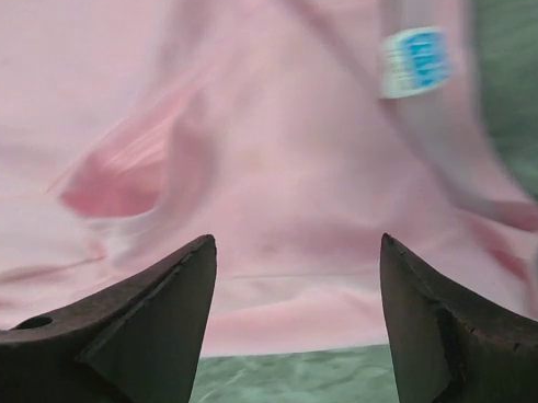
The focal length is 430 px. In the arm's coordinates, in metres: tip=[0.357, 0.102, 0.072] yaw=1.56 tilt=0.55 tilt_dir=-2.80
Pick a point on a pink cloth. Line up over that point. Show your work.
Pink cloth: at (162, 88)
Where the gripper would land: (327, 187)
Error right in the image ≈ -0.078 m
Error up in the image ≈ 0.045 m
Image right, in the arm's axes = (cos(yaw), sin(yaw)) = (cos(1.56), sin(1.56)) = (0.011, 1.000)
Image up, in the arm's axes = (-sin(yaw), cos(yaw)) = (-1.000, 0.011)
Move = error right * image right + error up * image up = -0.078 * (0.011, 1.000) + 0.045 * (-1.000, 0.011) = (-0.046, -0.078) m
New position = tip + move = (0.357, 0.102) + (-0.046, -0.078) = (0.311, 0.024) m
Length of the move = sqrt((-0.046)^2 + (-0.078)^2) = 0.091 m
Lined up to begin with (within 0.02 m)? 0.091 >= 0.02, so no
